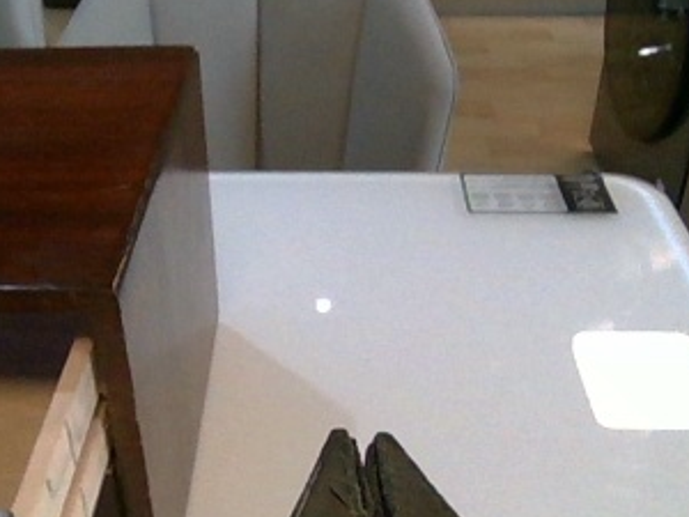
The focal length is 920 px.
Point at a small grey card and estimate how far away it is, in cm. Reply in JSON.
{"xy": [494, 194], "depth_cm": 86.1}
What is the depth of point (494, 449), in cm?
59.9
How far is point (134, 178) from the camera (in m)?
0.432
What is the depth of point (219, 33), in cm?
120.7
